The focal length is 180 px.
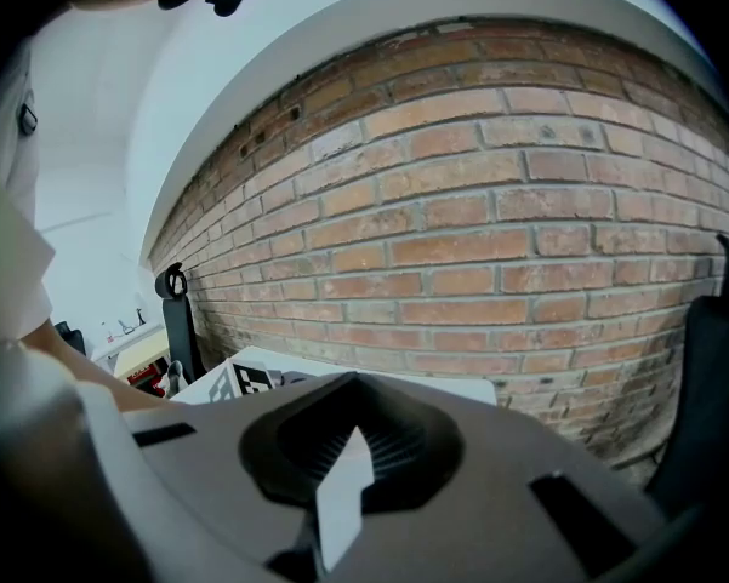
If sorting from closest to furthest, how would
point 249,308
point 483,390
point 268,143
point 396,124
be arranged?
point 396,124
point 483,390
point 268,143
point 249,308

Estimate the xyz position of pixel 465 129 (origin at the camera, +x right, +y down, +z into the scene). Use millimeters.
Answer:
(148, -240, 194)

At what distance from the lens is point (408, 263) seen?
0.998ft

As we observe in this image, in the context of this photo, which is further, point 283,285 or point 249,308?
point 249,308

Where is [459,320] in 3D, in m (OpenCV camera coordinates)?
(0.166, 0.052, 0.299)

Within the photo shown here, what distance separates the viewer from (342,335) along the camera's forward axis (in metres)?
0.419

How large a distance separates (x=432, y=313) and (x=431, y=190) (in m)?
0.206

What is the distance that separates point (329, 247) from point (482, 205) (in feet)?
0.920

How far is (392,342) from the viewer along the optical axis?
371 mm

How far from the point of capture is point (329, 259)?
0.367 meters

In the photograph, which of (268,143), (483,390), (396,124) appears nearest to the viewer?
(396,124)

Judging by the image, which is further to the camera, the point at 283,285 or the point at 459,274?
the point at 283,285

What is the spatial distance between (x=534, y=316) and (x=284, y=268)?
523 mm

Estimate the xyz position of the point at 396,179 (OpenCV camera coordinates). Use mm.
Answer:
(50, -180, 265)

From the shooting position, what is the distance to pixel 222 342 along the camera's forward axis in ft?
2.555

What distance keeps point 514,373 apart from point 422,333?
0.207 m

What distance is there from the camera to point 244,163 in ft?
1.207

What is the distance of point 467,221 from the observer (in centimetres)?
24.3

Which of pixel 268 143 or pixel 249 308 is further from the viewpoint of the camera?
pixel 249 308

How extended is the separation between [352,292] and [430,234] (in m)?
0.186

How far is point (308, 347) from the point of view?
1.591 feet

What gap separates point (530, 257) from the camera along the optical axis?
0.218 metres

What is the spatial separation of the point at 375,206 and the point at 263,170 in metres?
0.299
